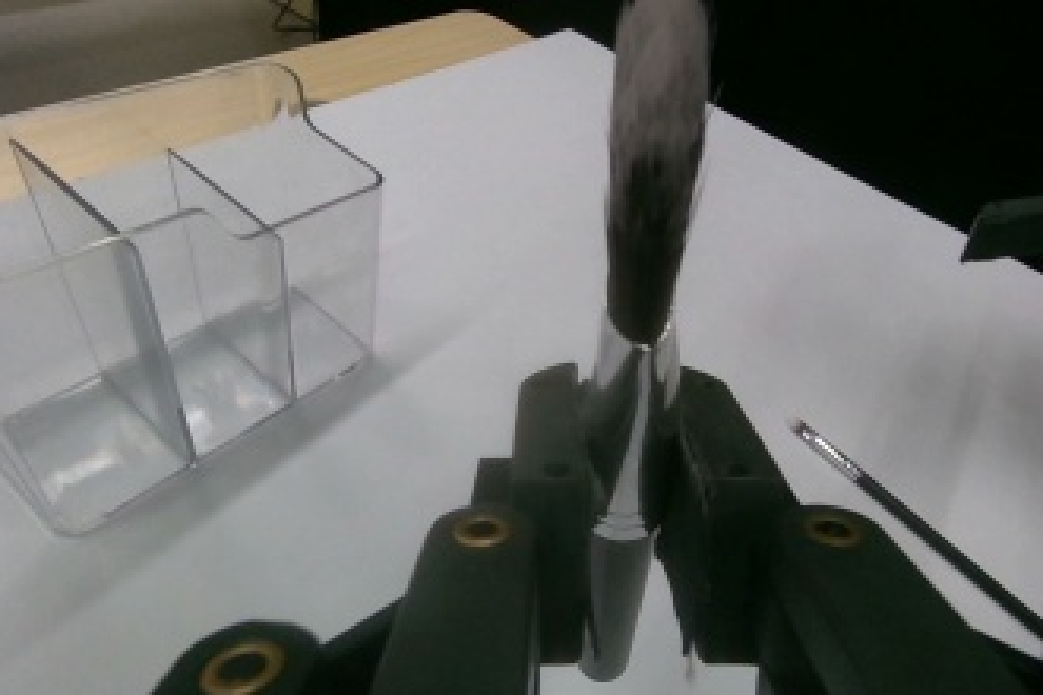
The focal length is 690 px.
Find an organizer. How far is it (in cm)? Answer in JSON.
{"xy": [140, 301], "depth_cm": 17.8}
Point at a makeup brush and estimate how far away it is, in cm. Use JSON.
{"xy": [658, 115], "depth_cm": 6.2}
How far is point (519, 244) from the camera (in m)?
0.36
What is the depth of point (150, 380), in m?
0.20
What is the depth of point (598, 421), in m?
0.08
